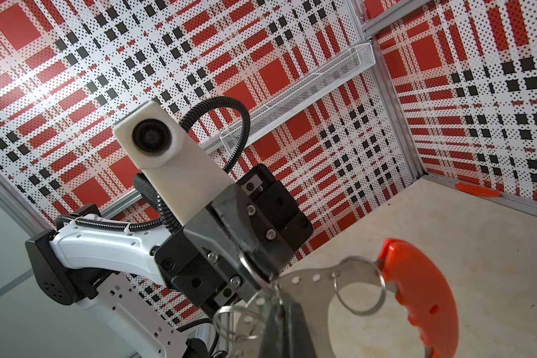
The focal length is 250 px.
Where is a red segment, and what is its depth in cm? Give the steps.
Pixel: (13, 22)
Edge pixels: (4, 36), (28, 18)
Size in the image = sqrt((28 - 4)^2 + (36 - 18)^2) = 30 px
Actual size ≈ 6.6 cm
Depth = focal length * actual size / size in the image = 250 * 6.6 / 30 = 55.0 cm
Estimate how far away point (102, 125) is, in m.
0.653
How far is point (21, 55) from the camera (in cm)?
58.7
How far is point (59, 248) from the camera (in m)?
0.344
